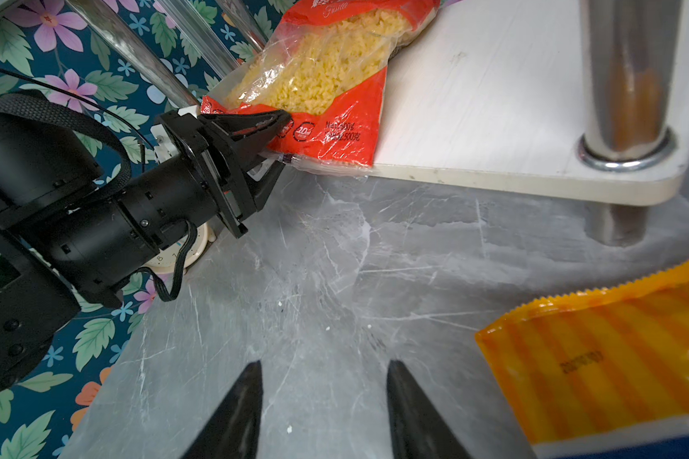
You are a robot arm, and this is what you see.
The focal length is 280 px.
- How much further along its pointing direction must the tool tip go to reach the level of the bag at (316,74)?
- 23.5 cm.
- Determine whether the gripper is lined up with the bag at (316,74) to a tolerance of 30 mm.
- No.
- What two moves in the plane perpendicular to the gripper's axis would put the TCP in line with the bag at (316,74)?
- Left: 0.2 cm, up: 8.1 cm.
